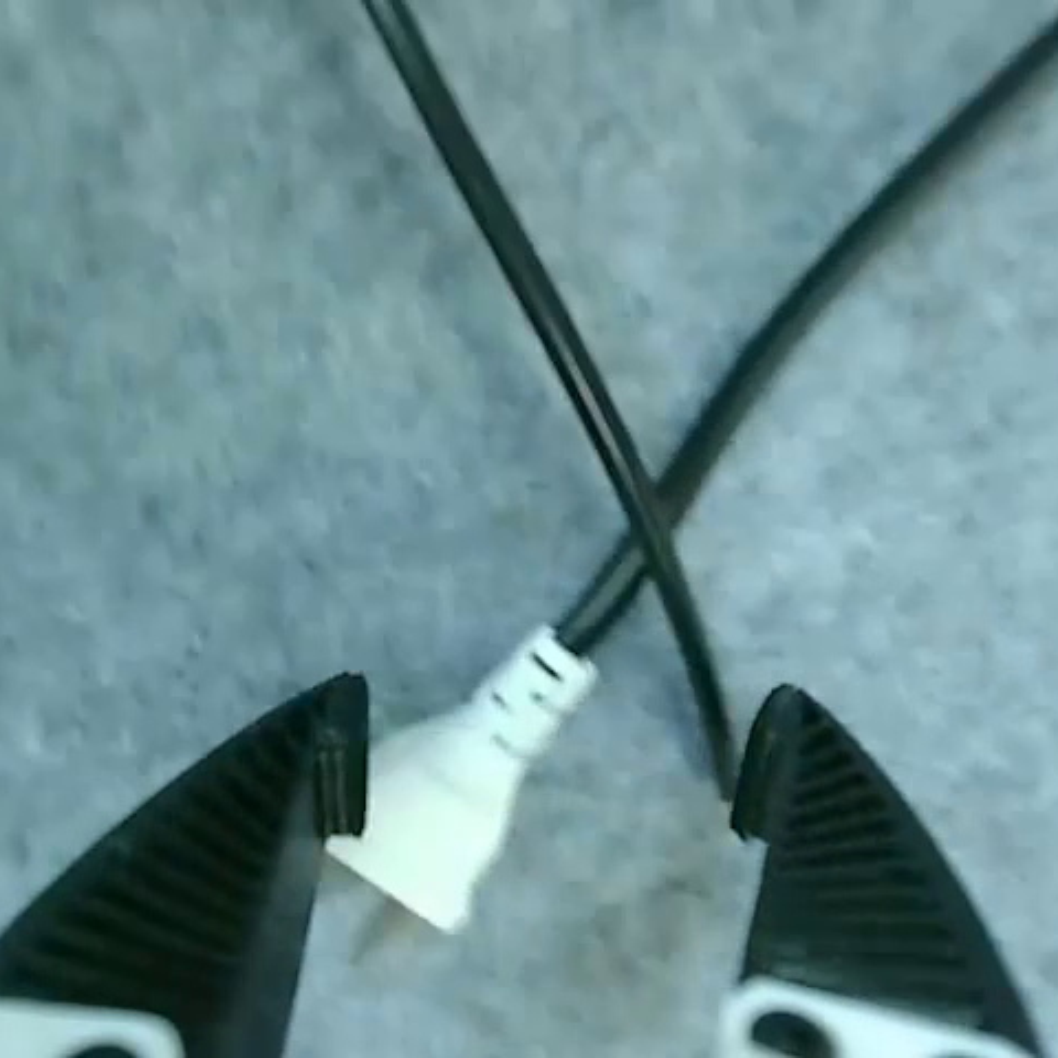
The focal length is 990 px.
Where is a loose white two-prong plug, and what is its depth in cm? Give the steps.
Pixel: (441, 827)
Edges: (385, 893), (522, 639)
Size in the image = √((522 - 385)² + (893 - 639)²) = 289 px
True size ≈ 3.5 cm
Distance from the camera = focal length × true size / size in the image = 990 × 3.5 / 289 = 12.0 cm
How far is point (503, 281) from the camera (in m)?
0.108
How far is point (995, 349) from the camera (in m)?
0.110
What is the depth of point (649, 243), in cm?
10.7
